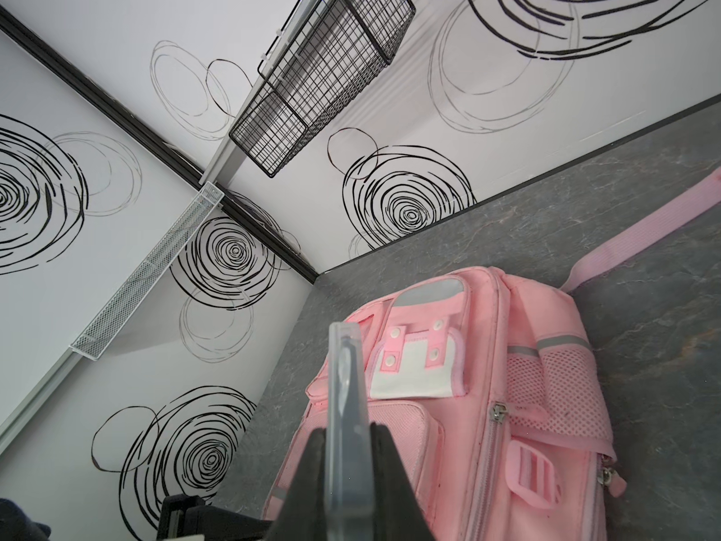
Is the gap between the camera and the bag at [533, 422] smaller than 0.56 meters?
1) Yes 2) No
1) Yes
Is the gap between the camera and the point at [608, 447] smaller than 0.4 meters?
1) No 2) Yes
2) Yes
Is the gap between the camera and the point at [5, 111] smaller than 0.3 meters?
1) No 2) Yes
1) No
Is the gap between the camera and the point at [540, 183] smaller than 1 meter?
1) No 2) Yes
2) Yes
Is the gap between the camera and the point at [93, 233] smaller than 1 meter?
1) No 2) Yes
2) Yes
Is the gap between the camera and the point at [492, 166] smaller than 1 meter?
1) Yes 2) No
1) Yes
